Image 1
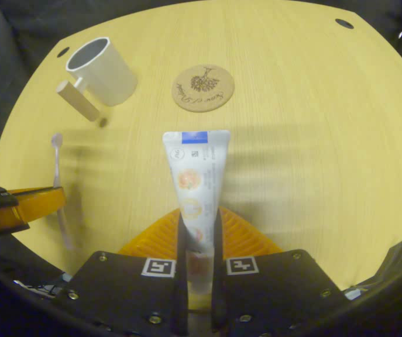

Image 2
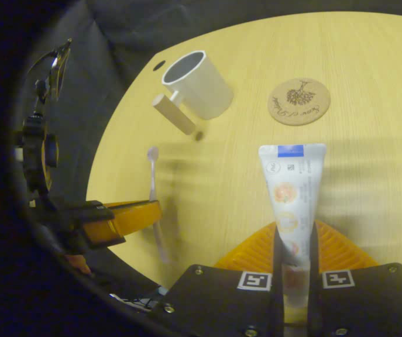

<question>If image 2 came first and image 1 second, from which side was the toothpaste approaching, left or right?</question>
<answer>Right.</answer>
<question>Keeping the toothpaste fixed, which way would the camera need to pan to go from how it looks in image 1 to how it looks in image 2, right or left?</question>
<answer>Left.</answer>
